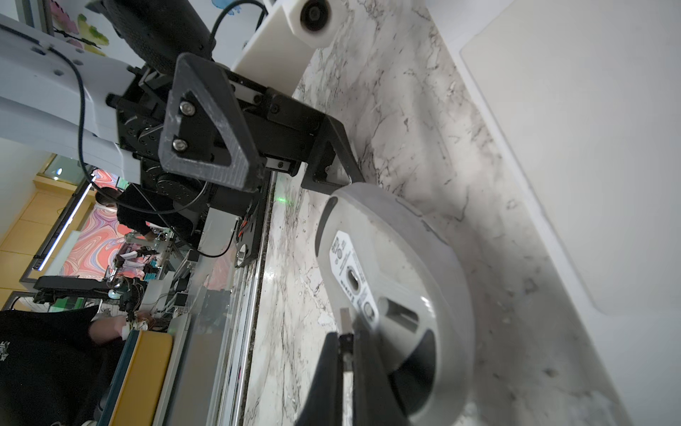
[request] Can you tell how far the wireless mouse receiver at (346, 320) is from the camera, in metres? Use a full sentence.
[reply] The wireless mouse receiver at (346, 320) sits 0.094 metres from the camera.
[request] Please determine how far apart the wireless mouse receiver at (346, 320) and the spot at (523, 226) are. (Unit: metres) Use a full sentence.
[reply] The estimated distance from the spot at (523, 226) to the wireless mouse receiver at (346, 320) is 0.079 metres.
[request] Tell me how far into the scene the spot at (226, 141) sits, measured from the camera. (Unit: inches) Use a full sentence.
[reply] The spot at (226, 141) appears at a camera distance of 4.7 inches.
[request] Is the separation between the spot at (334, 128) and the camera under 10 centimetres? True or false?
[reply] false
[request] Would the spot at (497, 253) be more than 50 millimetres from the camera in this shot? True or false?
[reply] true
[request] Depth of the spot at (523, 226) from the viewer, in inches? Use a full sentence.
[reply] Measured from the camera, the spot at (523, 226) is 3.8 inches away.
